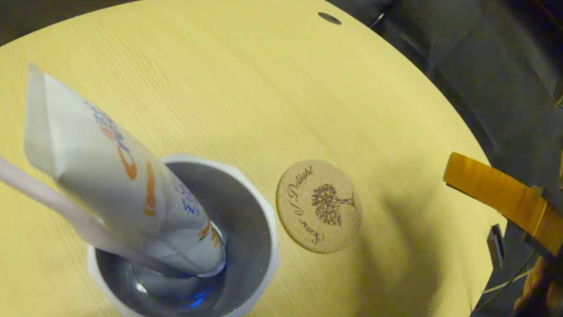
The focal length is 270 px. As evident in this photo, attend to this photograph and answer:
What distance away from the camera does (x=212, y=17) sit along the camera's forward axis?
1.254 ft

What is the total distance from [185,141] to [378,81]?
1.263ft

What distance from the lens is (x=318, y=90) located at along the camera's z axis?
0.36 m

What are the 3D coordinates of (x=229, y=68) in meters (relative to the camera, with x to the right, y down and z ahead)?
(-0.057, -0.131, 0.320)

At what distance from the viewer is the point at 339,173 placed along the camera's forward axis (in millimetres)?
302

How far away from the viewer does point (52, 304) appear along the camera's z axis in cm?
11.9

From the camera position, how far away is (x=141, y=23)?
32.4 cm

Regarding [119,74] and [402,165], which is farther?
[402,165]

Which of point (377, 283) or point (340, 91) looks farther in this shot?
point (340, 91)

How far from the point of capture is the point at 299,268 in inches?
9.03

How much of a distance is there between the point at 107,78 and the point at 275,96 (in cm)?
20.0

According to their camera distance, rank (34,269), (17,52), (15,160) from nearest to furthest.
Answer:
(34,269), (15,160), (17,52)

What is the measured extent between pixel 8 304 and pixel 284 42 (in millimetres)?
522

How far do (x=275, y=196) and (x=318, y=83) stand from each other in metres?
0.21

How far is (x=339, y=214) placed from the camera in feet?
0.90

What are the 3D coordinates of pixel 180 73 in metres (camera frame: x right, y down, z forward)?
(-0.110, -0.119, 0.289)

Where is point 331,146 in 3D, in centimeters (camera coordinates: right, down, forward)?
(6.1, -1.7, 31.7)

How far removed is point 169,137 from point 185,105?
0.05 m

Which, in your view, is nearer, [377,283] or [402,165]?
[377,283]

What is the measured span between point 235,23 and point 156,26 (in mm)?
127

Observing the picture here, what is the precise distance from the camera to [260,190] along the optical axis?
0.25m

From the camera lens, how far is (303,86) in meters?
0.35

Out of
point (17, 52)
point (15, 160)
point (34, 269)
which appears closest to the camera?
point (34, 269)
